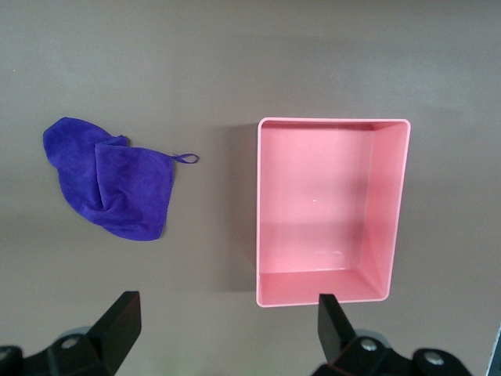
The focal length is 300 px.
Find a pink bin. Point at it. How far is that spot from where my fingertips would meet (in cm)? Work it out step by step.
Where the fingertips would meet: pixel (232, 299), depth ≈ 16.4 cm
Pink bin: pixel (331, 172), depth ≈ 57.5 cm
Ahead = object depth - fingertip depth = 57.5 - 16.4 = 41.1 cm
Right of the fingertips ≈ 16.1 cm
Down from the fingertips ≈ -9.1 cm
Straight-line distance = √(ahead² + right² + down²) = √(41.1² + 16.1² + (-9.1)²) = 45.1 cm
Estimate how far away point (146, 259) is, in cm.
58.8
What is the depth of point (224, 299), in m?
0.622
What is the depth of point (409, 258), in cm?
63.7
